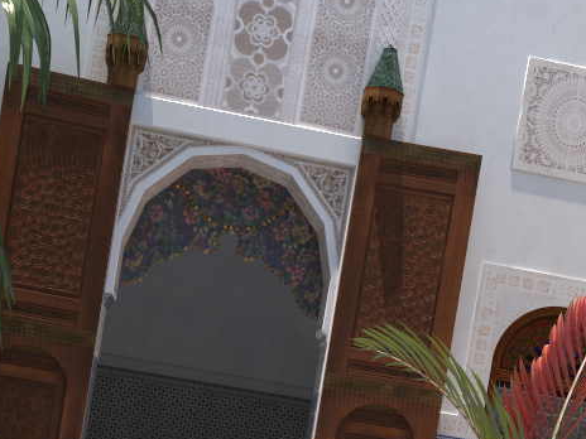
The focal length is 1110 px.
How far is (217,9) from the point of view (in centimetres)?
559

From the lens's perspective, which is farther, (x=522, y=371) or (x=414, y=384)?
(x=414, y=384)

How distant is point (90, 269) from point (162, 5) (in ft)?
4.22

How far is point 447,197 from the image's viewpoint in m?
5.43

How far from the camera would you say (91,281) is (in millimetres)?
5203

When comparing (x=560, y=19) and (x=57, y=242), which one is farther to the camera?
(x=560, y=19)

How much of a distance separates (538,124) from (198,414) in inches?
137

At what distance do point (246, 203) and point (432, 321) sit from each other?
1121 mm

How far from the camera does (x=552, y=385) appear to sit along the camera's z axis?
454 cm

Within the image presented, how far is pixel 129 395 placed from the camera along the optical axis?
7903mm

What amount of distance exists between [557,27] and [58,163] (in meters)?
2.50

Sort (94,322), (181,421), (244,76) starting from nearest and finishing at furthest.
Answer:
(94,322) → (244,76) → (181,421)

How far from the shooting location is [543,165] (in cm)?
562

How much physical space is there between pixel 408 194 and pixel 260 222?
0.77 meters

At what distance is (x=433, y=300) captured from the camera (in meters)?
5.33

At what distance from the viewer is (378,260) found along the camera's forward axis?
536cm

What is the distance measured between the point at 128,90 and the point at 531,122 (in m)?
1.94

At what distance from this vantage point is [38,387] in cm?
508

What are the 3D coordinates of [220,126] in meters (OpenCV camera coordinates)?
(-0.34, -0.42, 5.47)

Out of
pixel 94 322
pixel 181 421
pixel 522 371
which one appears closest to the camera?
pixel 522 371

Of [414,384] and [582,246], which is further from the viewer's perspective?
[582,246]

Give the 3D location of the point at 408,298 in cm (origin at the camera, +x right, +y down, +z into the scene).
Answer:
(55, 37, 533)

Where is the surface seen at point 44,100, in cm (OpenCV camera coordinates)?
(-87, -40, 409)
